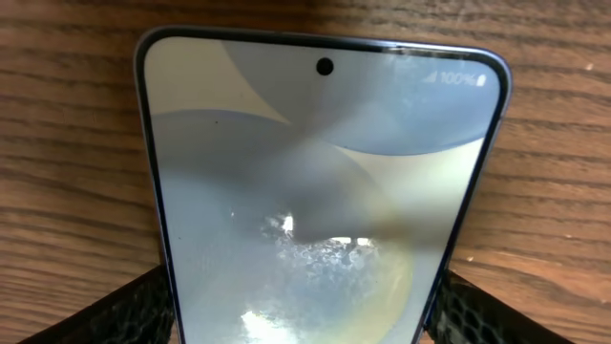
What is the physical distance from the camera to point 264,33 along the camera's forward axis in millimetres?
65

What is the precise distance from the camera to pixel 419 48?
0.063 metres

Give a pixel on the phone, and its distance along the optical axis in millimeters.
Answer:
(320,182), 73 millimeters

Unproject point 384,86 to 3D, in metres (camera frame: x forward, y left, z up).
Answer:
(0.065, -0.016, 0.018)

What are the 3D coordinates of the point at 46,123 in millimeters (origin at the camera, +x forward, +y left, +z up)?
(74, 63, 12)

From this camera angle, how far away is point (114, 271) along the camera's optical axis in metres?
0.095

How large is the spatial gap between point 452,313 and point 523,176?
0.137ft

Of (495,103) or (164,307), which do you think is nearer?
(495,103)

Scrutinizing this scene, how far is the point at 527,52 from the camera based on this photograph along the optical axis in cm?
6.9

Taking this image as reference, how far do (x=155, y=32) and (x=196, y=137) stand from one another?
0.023 meters

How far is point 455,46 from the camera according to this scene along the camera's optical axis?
0.066 m

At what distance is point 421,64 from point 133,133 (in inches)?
2.68

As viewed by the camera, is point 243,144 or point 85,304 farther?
point 85,304

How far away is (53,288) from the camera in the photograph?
0.098m

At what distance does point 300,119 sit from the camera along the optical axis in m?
0.068

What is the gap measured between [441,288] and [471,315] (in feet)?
0.051

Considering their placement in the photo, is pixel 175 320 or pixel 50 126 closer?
pixel 50 126

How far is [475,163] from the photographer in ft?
0.237
